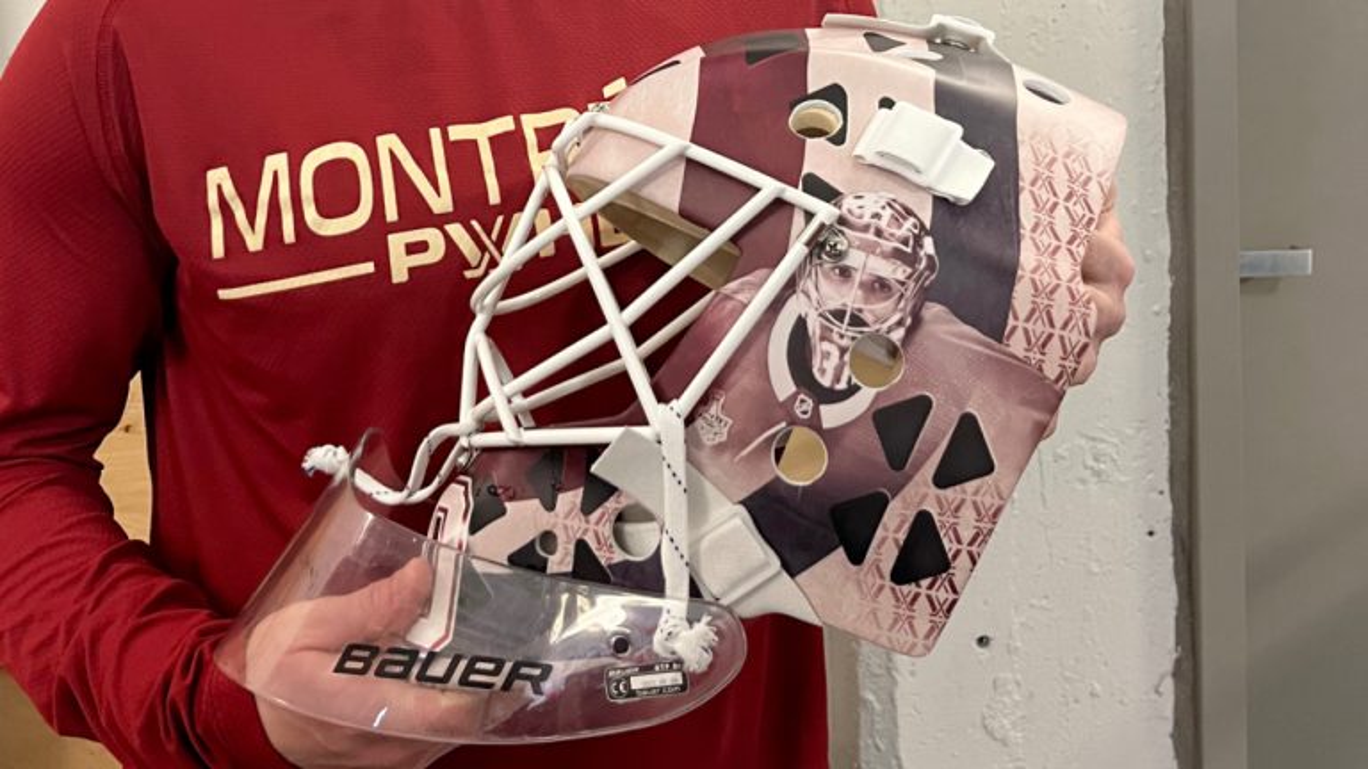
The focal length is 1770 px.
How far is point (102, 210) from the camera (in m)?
0.801
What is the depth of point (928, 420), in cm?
72.7
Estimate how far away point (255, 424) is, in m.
0.824
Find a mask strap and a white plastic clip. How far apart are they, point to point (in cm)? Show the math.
Mask strap: at (679, 552), depth: about 72.0 cm
White plastic clip: at (927, 31), depth: about 80.0 cm
Gap across the image: about 25.4 cm
Depth gap = 80.0 - 72.0 = 8.0 cm
Total distance = sqrt(gap across the image^2 + depth gap^2) = sqrt(25.4^2 + 8.0^2) = 26.6 cm
